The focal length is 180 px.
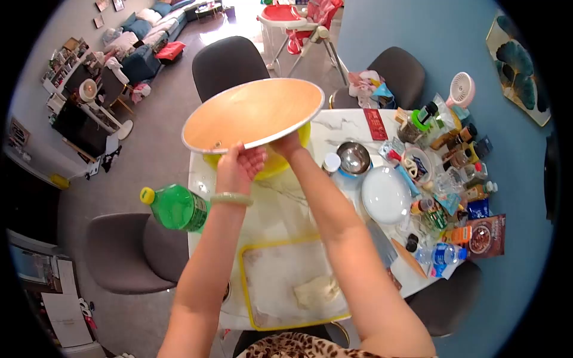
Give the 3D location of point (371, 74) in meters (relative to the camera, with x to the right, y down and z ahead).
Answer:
(0.638, -0.715, 1.003)

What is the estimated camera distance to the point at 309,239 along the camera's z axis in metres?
0.516

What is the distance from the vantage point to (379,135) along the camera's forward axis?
2.132ft

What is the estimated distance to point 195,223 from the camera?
381 mm

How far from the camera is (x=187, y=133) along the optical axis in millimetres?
430

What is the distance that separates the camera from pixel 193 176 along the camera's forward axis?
0.633 m

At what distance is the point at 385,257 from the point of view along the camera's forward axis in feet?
1.652

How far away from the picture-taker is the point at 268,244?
0.528m

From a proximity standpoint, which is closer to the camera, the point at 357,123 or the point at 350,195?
the point at 350,195

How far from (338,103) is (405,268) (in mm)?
1048

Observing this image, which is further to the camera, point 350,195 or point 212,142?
point 350,195

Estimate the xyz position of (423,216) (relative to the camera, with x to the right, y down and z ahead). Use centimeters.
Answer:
(54.4, 14.5, 51.8)

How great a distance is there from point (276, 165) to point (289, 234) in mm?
226

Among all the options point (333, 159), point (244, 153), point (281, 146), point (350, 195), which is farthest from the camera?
point (350, 195)

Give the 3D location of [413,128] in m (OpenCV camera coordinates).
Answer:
(0.535, -0.198, 0.562)

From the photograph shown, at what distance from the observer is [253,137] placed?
359 millimetres

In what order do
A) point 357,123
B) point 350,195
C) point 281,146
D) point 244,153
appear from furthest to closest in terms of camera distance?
point 357,123, point 350,195, point 281,146, point 244,153

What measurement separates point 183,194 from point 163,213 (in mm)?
73

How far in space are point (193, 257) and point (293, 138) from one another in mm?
341

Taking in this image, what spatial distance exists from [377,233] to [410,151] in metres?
0.348

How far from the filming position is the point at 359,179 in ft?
1.942

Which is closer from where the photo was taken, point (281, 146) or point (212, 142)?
point (212, 142)

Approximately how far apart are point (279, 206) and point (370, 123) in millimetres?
501
